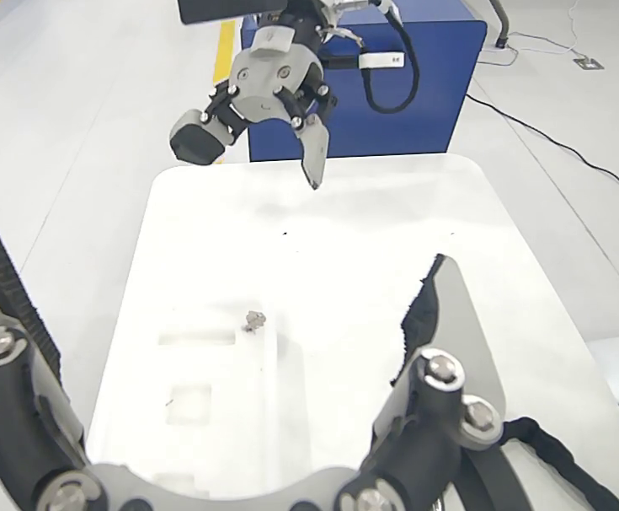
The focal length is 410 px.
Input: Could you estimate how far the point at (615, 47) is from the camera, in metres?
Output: about 2.507 m
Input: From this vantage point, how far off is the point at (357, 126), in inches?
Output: about 31.6 in
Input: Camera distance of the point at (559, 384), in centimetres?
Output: about 52.1 cm
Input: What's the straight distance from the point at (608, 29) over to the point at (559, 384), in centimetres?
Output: about 304.4 cm
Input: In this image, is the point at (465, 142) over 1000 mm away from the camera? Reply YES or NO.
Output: YES
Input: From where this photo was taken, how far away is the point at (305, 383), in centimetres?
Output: about 49.5 cm
